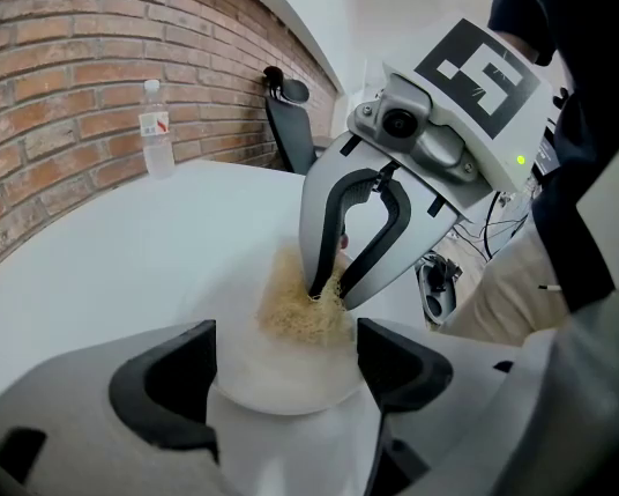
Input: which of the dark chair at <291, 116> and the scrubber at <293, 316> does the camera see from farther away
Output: the dark chair
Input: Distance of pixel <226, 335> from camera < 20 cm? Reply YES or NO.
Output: YES
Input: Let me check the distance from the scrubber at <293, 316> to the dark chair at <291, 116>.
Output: 89.9 cm
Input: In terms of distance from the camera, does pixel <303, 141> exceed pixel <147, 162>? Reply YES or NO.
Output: YES
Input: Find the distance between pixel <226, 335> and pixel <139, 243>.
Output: 16.8 cm
